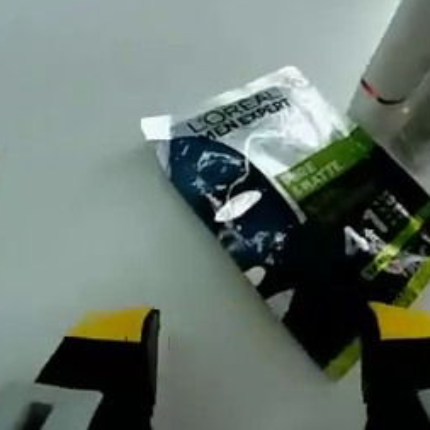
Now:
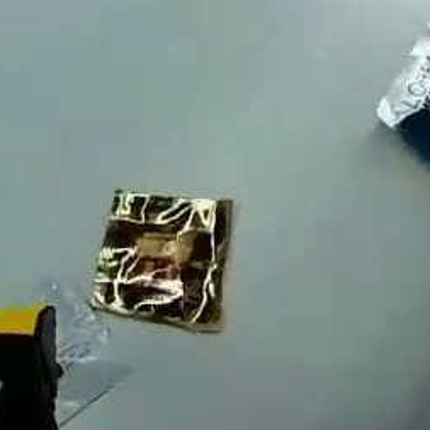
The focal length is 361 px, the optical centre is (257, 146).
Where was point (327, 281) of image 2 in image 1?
[17, 245]
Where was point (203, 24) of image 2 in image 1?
[80, 16]
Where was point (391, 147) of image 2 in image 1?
[150, 167]
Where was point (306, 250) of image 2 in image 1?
[18, 212]
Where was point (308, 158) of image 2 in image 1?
[69, 142]
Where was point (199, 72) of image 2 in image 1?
[47, 51]
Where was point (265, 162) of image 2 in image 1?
[37, 132]
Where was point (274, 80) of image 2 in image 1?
[93, 73]
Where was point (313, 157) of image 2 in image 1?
[73, 142]
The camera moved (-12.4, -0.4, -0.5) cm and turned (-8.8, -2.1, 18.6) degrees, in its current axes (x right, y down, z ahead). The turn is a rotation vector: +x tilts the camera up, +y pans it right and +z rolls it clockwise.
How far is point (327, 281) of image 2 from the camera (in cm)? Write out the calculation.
Same point in image 1: (17, 245)
Lens distortion: too large to triangulate
Estimated depth ≈ 15.7 cm
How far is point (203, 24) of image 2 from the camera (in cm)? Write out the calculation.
Same point in image 1: (80, 16)
Lens distortion: too large to triangulate
Estimated depth ≈ 24.2 cm
